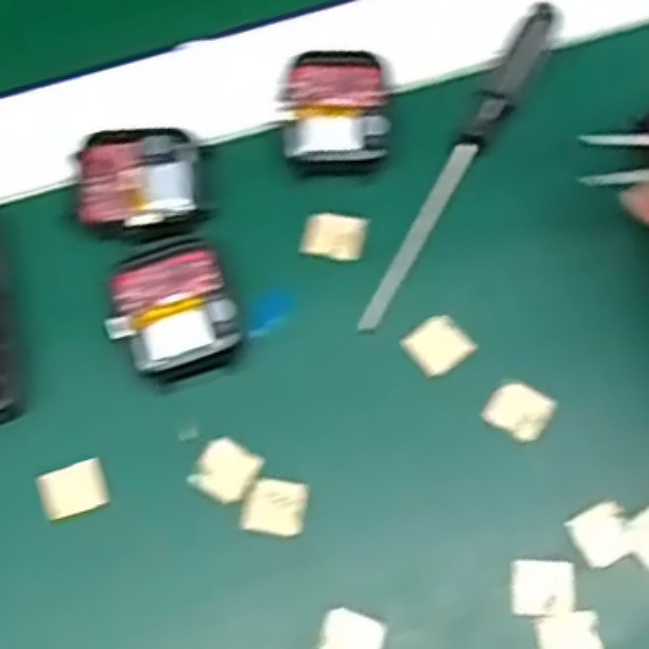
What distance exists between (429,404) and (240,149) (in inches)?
4.31

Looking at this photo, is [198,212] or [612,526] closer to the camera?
[612,526]

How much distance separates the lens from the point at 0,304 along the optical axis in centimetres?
33.9

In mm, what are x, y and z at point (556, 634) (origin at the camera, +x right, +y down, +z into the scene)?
(67, 89, 302)

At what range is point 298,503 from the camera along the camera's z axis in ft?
1.047

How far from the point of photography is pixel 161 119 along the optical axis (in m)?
0.361

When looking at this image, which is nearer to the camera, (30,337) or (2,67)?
(30,337)

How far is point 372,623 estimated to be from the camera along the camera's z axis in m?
0.306

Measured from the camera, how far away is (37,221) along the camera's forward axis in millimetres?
348

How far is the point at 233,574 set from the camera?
0.312 m

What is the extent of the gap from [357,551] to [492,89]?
16.1 centimetres

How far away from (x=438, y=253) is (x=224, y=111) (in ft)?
0.291

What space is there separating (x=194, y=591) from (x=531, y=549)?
0.329 feet

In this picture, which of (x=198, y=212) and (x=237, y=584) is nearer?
(x=237, y=584)

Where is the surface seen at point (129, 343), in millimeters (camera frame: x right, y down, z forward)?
(-62, 6, 333)

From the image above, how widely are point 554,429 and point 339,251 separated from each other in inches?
3.56

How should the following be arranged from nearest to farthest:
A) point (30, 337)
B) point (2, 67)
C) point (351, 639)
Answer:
point (351, 639)
point (30, 337)
point (2, 67)

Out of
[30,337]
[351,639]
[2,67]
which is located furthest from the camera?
[2,67]

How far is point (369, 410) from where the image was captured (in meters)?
0.328

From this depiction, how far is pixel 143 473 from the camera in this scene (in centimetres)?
32.5

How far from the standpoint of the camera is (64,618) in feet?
1.020

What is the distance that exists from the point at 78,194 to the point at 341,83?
0.319ft

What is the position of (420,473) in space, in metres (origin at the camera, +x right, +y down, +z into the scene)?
(0.029, 0.045, 0.320)
